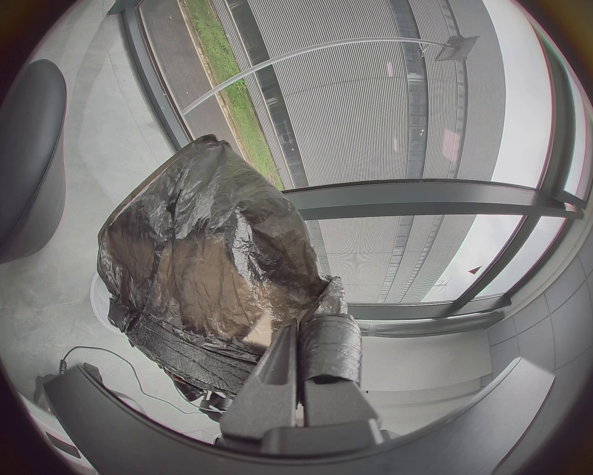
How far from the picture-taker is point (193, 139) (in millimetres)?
651

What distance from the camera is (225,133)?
61.4cm
